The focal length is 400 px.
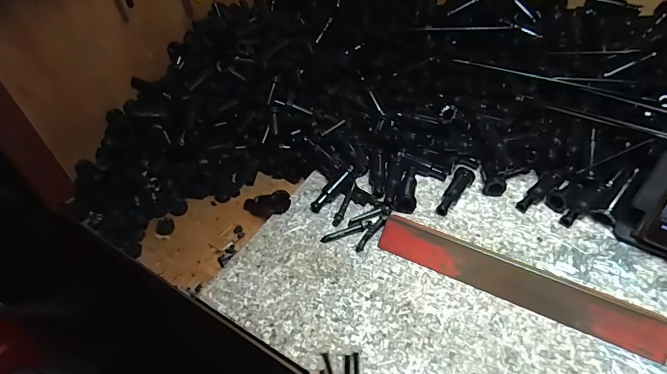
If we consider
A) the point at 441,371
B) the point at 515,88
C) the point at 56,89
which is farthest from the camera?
the point at 515,88

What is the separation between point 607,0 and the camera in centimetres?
55.8

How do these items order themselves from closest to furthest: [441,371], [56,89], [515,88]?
[441,371], [56,89], [515,88]

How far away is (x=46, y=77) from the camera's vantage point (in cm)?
42.7

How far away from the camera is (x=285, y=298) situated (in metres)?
0.39

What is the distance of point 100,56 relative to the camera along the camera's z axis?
0.48 meters

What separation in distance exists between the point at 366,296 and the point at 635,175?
324 mm

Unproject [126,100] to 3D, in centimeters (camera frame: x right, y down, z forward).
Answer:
(-27.8, -11.6, 53.3)

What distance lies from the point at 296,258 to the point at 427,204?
0.17 metres

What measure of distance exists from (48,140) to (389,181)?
401 millimetres

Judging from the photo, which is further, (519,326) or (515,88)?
(515,88)

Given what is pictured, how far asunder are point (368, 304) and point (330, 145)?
0.713ft

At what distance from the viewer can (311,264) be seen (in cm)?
41.3

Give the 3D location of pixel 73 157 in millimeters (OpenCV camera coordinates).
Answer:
(-327, -37, 498)

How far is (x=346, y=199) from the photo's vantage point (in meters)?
0.46

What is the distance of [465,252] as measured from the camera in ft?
1.28

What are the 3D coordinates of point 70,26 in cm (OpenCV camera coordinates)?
(-28.7, -17.5, 43.2)

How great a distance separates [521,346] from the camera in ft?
1.14

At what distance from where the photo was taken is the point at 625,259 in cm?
40.8

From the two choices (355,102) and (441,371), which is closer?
(441,371)

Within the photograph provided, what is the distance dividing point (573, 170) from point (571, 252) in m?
0.11

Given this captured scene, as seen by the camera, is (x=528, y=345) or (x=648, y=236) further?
(x=648, y=236)

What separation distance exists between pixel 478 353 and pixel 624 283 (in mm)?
173
